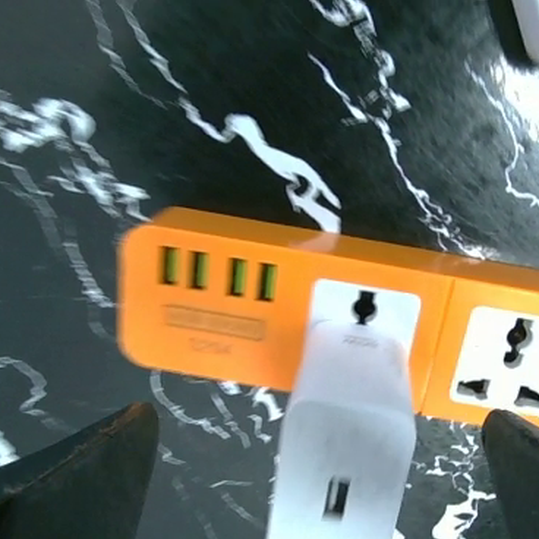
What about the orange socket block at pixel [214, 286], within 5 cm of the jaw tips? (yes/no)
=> no
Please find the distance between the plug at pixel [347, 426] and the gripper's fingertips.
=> 1.7 cm
